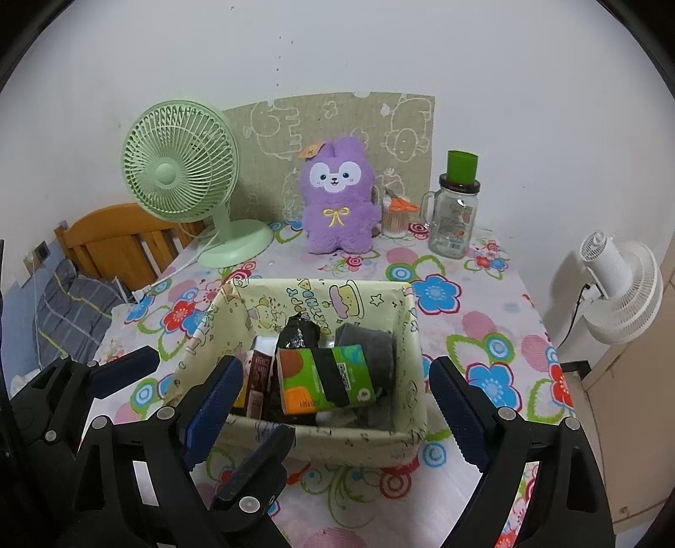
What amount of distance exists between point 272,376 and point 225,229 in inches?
14.32

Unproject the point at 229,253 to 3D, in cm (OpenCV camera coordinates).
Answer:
(-20.3, -6.7, 46.5)

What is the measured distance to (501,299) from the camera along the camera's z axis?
1.148ft

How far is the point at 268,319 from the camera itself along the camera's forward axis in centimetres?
29.2

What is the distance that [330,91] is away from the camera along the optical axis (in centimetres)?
39.1

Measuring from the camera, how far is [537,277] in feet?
1.89

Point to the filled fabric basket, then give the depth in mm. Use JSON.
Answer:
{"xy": [405, 439], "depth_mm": 136}

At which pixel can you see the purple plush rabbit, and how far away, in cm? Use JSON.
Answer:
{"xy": [338, 197], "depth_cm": 42.1}

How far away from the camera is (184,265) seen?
483 millimetres

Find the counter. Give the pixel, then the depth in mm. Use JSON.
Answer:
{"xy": [485, 337], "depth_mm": 299}

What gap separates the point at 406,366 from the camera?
190 millimetres

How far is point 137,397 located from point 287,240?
0.40 metres

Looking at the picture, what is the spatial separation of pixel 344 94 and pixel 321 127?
0.09 metres

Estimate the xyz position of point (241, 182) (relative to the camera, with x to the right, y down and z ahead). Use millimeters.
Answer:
(-218, -247, 539)

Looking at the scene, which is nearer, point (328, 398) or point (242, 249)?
point (328, 398)

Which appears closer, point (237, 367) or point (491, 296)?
point (237, 367)

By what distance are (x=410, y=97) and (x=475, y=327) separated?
0.42 metres

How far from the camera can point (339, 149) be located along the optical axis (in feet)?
1.44

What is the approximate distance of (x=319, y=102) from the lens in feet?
1.34

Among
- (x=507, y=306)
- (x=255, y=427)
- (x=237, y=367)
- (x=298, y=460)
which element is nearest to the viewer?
(x=237, y=367)
